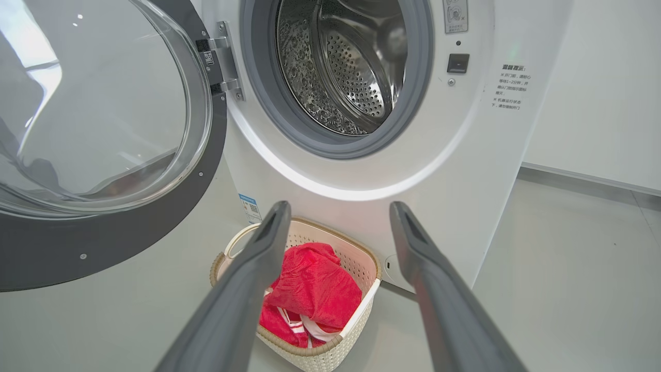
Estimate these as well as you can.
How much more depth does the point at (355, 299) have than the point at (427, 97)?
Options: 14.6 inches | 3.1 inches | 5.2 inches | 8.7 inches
5.2 inches
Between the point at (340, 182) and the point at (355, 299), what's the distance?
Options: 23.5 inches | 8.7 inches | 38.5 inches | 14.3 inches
8.7 inches
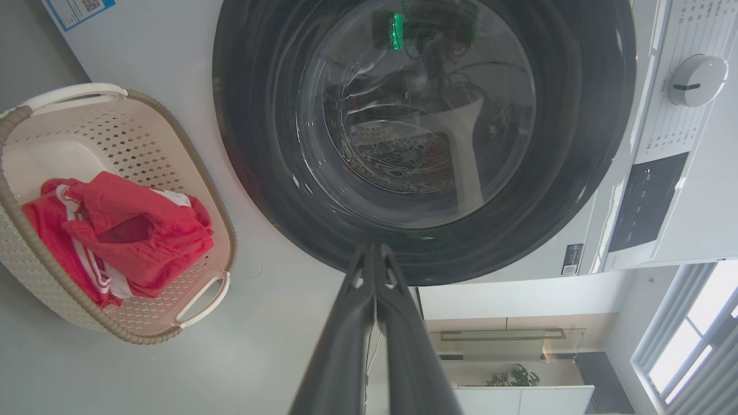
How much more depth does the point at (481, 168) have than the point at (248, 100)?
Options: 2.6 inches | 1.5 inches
2.6 inches
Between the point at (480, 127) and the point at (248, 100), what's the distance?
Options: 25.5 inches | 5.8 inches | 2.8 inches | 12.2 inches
12.2 inches
